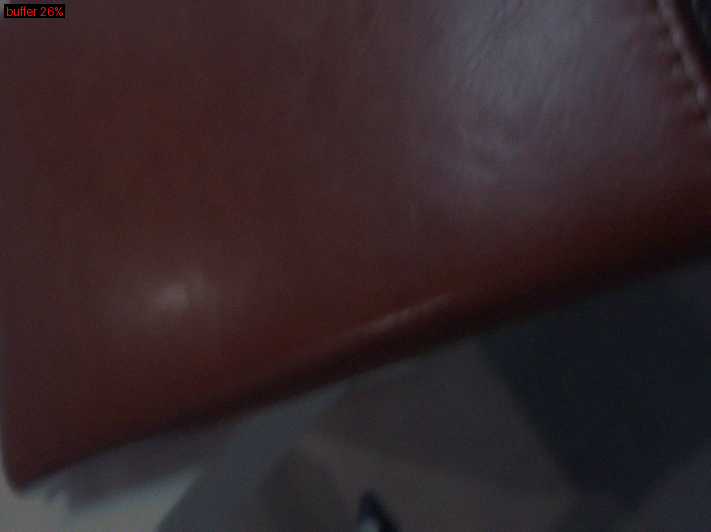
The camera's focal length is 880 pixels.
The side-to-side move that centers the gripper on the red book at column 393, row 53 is 3.3cm right.
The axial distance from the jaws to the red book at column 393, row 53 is 7.8cm.
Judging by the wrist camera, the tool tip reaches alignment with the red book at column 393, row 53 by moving up.
